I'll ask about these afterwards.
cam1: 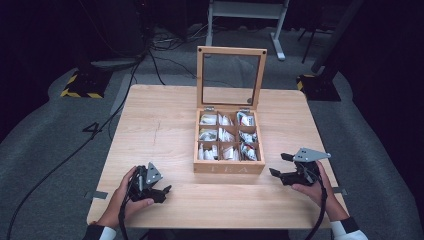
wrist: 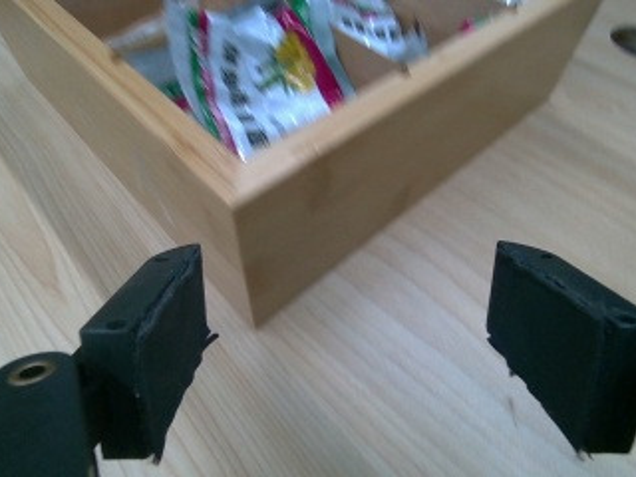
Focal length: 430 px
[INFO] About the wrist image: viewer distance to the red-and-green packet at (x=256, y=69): 16.2 cm.
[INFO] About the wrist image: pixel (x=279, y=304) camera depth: 16.8 cm.
